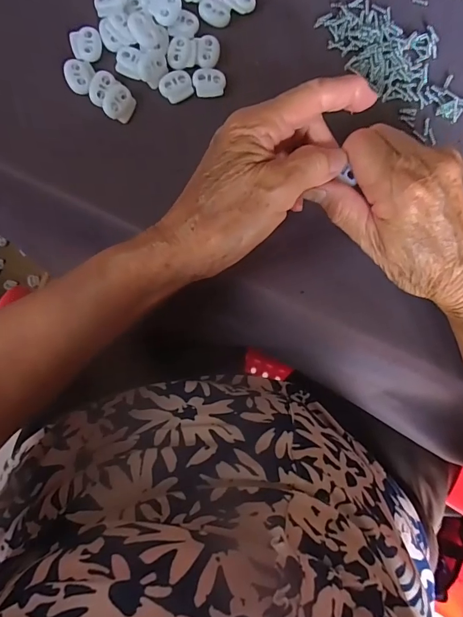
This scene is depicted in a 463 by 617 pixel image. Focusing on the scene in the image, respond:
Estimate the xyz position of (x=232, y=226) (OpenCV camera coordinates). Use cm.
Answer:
(0.0, -4.1, 20.9)

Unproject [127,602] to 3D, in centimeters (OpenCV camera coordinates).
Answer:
(-4.1, 11.6, 16.5)

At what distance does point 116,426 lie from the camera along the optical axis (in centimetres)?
29.4

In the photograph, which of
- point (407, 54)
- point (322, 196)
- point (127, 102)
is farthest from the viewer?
point (407, 54)

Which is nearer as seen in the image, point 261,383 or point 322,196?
point 322,196

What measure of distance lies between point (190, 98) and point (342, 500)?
28.2cm

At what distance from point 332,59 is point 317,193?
12.6cm

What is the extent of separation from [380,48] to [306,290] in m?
0.184

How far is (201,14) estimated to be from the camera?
0.286m

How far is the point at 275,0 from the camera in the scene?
29.4 cm

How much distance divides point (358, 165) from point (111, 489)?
0.238 meters

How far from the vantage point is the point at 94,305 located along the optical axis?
21.3 centimetres

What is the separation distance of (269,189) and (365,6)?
20.1 centimetres

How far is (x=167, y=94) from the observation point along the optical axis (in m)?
0.279

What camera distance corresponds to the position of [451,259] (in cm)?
23.5

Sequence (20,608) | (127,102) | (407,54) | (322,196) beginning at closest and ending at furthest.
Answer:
(20,608)
(322,196)
(127,102)
(407,54)

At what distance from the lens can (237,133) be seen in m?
0.213

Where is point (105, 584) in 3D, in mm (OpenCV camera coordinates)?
(-51, 113, 170)

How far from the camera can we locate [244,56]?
0.949 feet

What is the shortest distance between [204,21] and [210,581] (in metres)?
0.333

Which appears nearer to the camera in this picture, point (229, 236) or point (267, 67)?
point (229, 236)

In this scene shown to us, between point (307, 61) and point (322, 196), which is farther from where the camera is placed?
point (307, 61)

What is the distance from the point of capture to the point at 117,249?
0.718 ft
